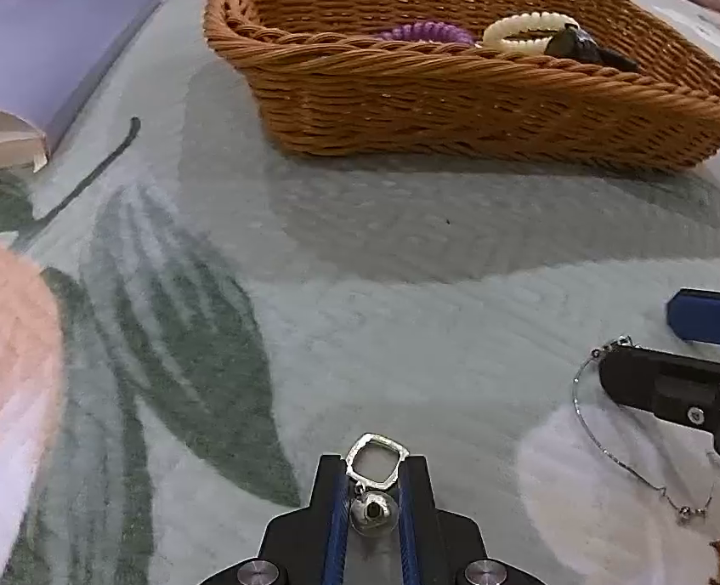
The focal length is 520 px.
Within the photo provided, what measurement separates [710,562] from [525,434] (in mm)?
73

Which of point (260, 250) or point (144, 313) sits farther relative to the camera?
point (260, 250)

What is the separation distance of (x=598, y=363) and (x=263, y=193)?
137 millimetres

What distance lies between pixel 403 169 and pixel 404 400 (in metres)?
0.11

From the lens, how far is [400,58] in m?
0.16

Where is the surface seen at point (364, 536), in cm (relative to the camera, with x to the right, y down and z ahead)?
(0.1, 5.8, 11.6)

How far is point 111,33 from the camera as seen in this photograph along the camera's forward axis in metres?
0.28

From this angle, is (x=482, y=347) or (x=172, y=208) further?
(x=172, y=208)

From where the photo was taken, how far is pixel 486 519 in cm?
12.1

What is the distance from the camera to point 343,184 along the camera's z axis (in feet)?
0.68

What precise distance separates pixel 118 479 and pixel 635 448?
0.485 feet

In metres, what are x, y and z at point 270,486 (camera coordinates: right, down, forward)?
(-0.022, 0.048, 0.123)

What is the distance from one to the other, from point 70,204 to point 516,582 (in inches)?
7.84

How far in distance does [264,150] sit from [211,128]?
0.03 m

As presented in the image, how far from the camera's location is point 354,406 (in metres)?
0.14

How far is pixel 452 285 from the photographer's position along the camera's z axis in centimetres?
17.7

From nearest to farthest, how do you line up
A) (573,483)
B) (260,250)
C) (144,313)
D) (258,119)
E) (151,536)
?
1. (151,536)
2. (573,483)
3. (144,313)
4. (260,250)
5. (258,119)

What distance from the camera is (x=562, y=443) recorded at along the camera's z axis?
13.8 centimetres

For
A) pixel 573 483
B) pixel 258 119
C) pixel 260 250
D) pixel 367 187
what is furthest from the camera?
pixel 258 119

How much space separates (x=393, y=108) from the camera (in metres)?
0.19

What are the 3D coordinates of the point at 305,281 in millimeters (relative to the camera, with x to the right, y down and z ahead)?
(-18, -4, 170)

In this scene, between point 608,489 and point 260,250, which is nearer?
point 608,489

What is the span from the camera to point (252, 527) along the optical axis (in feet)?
0.38
